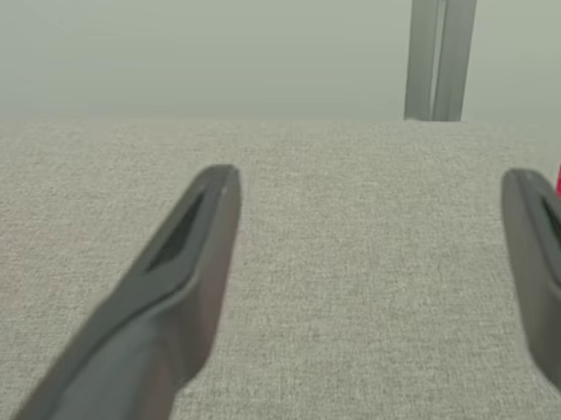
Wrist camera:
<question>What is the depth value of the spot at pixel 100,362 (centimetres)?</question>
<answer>7.4</answer>
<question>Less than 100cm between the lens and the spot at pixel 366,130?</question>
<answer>Yes</answer>
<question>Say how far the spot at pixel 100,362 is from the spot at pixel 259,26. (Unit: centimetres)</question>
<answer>76.7</answer>
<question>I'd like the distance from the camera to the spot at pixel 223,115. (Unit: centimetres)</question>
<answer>86.6</answer>
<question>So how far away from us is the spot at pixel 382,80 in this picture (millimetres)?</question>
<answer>828</answer>
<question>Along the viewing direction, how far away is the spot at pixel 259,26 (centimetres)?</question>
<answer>80.0</answer>
